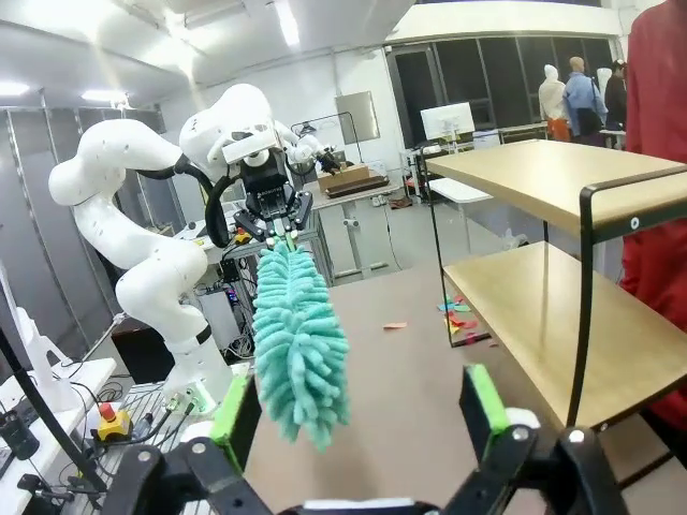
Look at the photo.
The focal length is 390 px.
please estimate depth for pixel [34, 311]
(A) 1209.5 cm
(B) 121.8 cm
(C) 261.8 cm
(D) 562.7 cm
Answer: (C)
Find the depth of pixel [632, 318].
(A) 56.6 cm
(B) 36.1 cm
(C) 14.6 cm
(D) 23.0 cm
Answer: (B)
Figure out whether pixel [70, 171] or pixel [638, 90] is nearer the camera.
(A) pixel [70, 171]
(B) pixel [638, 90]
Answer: (B)
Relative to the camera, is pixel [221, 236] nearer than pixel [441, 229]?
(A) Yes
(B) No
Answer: (A)
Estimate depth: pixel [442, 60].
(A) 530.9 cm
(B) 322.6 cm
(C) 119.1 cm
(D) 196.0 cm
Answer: (A)
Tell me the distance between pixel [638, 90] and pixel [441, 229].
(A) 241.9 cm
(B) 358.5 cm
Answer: (B)
